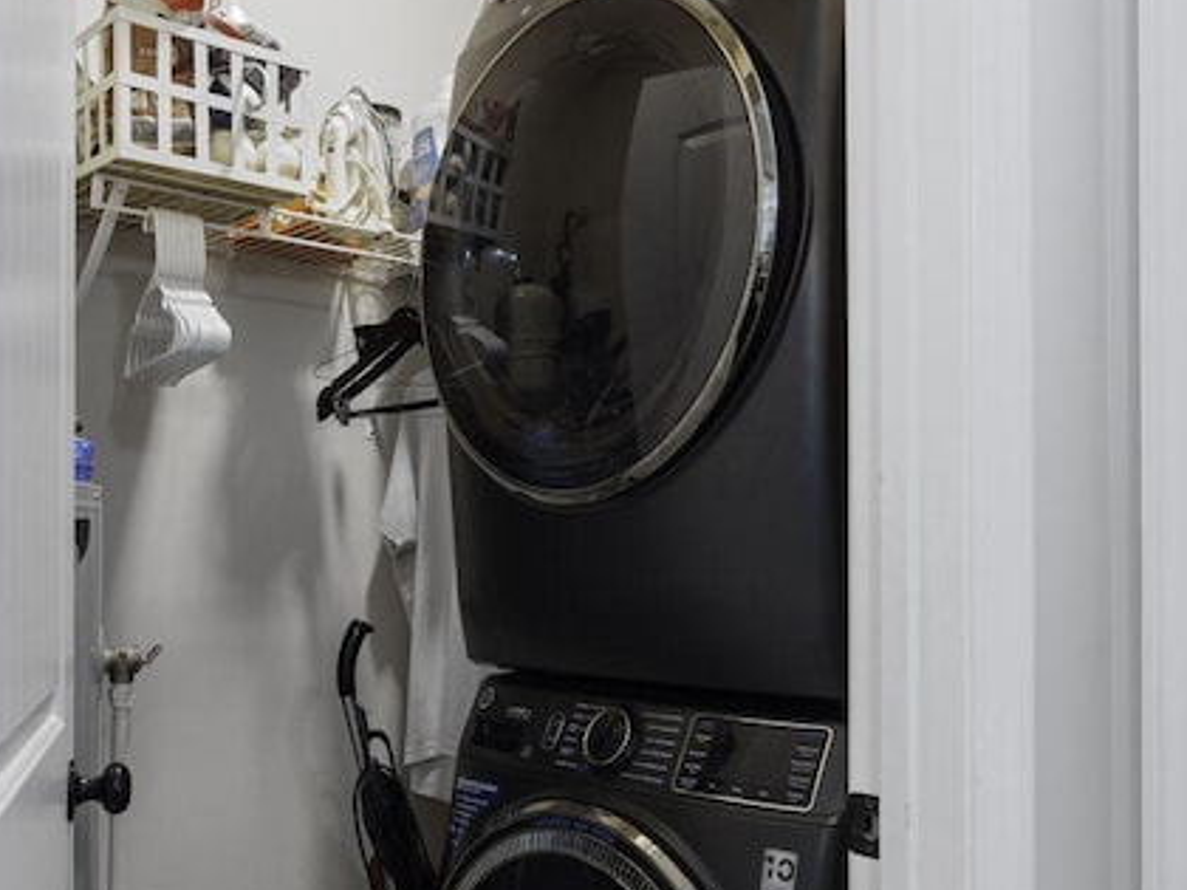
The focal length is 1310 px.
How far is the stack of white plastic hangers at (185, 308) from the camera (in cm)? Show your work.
Edge pixels: (194, 216), (164, 386)
Physical size ≈ 25.8 cm
Size in pixels = √((194 - 164)² + (386 - 216)²) = 173 px
Distance from the camera = focal length × physical size / size in pixels = 1310 × 25.8 / 173 = 195.4 cm
